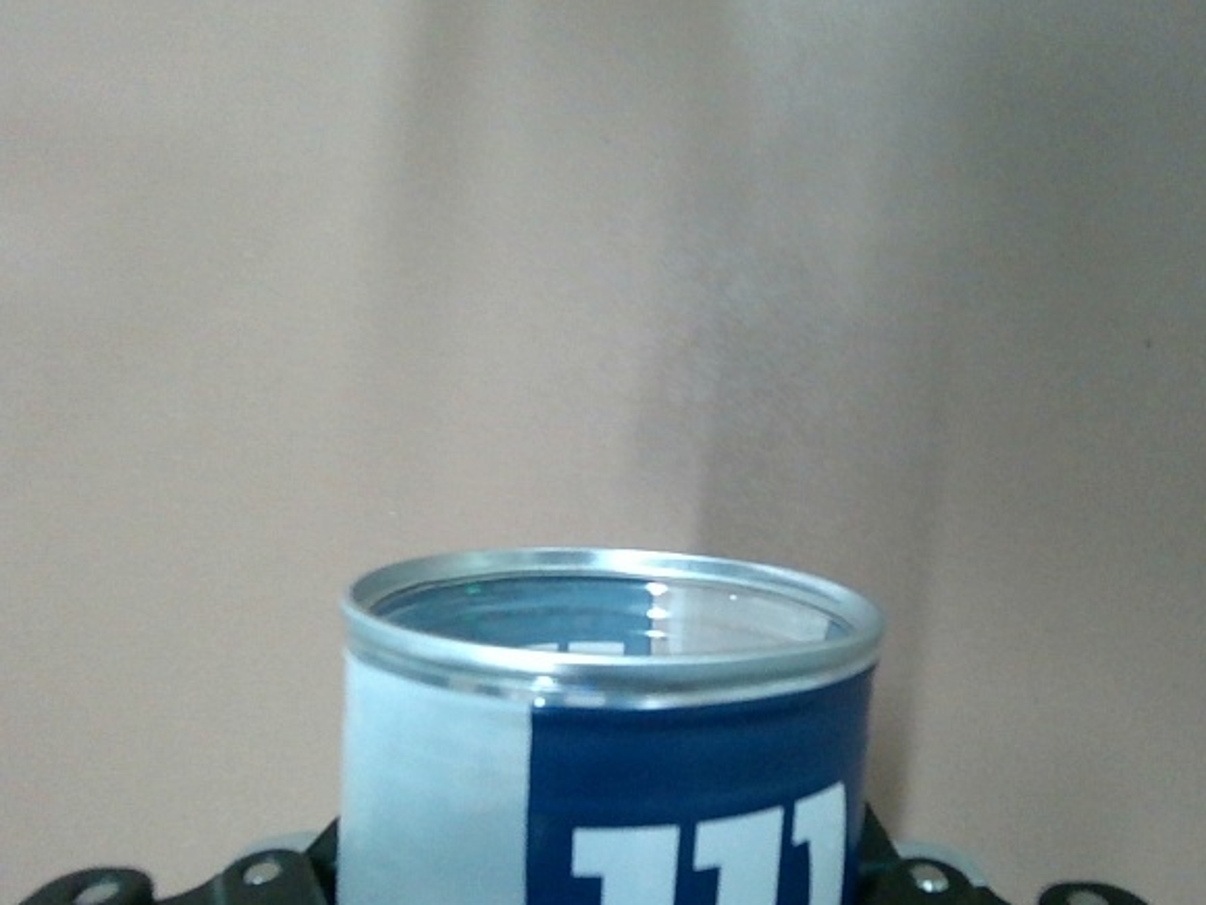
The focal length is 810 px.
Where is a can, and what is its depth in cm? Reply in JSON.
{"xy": [604, 745], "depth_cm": 9.7}
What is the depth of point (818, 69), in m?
0.284
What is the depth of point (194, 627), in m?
0.312
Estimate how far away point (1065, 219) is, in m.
0.266
